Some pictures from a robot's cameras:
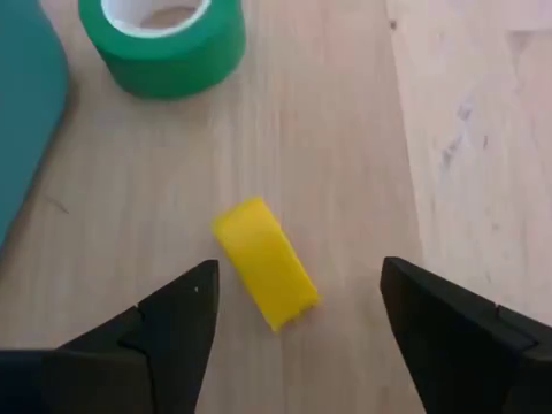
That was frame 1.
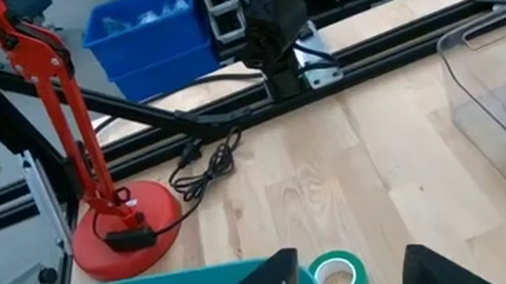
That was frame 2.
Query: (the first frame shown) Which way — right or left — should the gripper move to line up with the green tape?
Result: left
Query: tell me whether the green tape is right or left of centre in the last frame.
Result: right
